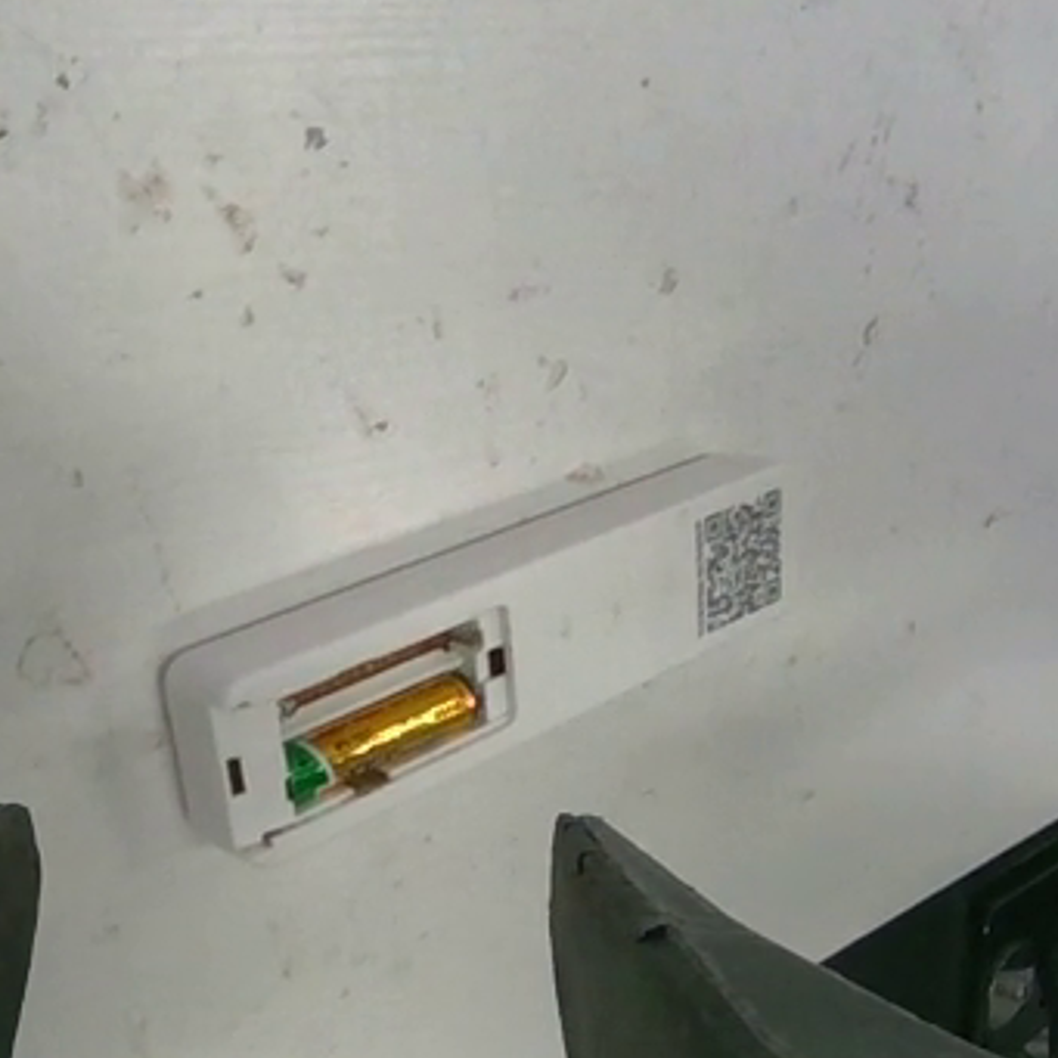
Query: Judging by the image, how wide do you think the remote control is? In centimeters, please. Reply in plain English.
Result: The physical width of the remote control comes out to 4.5 centimeters.
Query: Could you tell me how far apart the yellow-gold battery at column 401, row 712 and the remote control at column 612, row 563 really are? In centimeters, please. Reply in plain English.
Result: Taking depth into account, the yellow-gold battery and the remote control are 5.4 centimeters apart.
